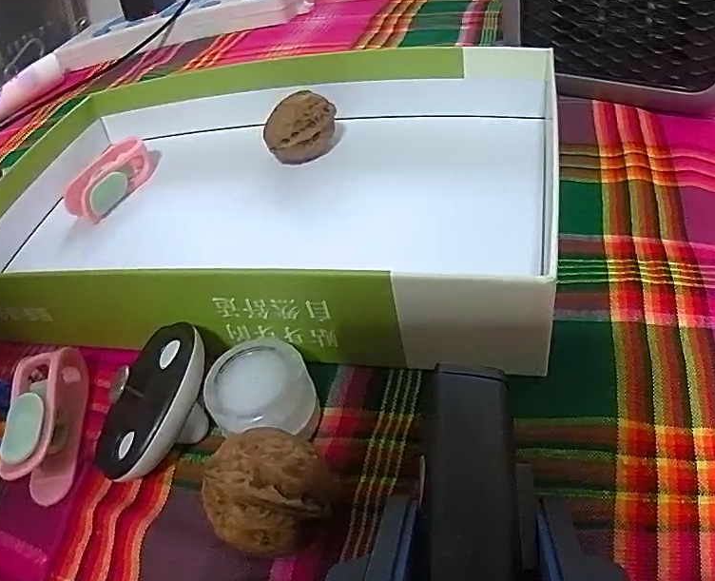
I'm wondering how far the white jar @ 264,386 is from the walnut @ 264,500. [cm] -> It comes to 3.3 centimetres.
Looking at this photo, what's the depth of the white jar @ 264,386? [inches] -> 5.5 inches from the camera.
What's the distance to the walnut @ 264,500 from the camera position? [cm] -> Roughly 11.3 centimetres.
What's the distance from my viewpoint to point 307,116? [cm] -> Estimated at 23.2 centimetres.
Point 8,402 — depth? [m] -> I'd estimate 0.157 metres.
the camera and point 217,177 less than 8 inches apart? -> Nope.
